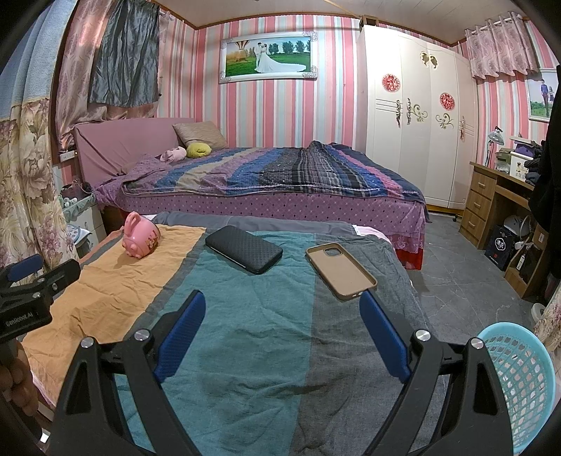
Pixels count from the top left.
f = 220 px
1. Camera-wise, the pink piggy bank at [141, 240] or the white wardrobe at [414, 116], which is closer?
the pink piggy bank
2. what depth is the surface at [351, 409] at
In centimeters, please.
14.9 cm
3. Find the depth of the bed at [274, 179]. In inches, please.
39.6 in
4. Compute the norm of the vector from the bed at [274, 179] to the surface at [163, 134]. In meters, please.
1.845 m
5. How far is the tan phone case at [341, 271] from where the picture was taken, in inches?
14.1 in
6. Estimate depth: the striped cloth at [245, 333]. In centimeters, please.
25.0 cm
